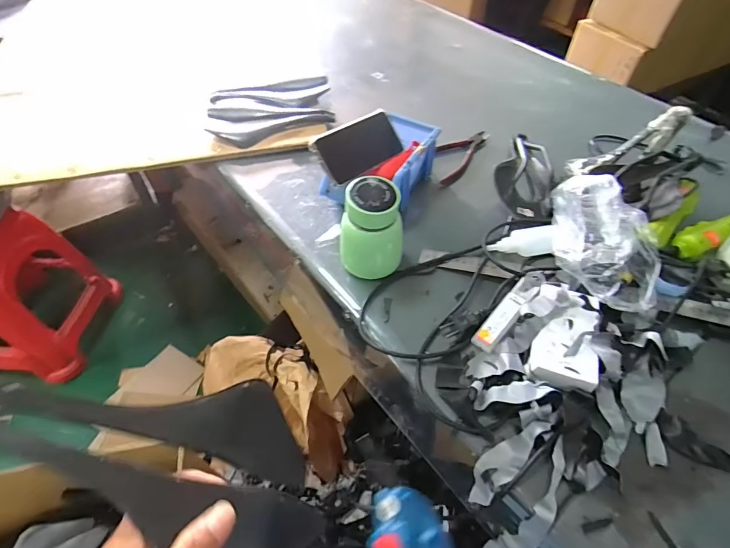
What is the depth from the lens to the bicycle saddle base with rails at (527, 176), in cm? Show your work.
Opposite edges: (523, 134), (523, 218)
True size across the view ~ 13.0 cm
Apparent size = 218 - 134 = 84 px
Focal length ~ 410 px
Depth = focal length * true size / apparent size = 410 * 13.0 / 84 = 63.5 cm
